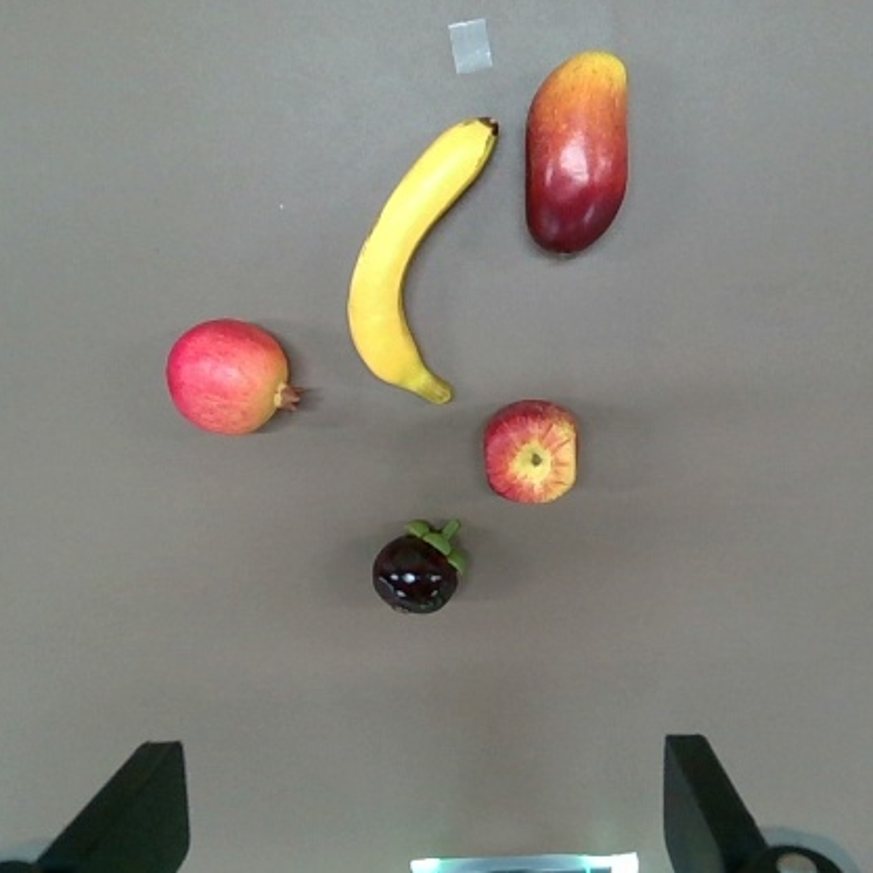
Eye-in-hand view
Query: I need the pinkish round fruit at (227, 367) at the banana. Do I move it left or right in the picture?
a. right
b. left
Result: a
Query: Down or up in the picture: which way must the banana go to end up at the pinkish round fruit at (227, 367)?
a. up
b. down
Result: b
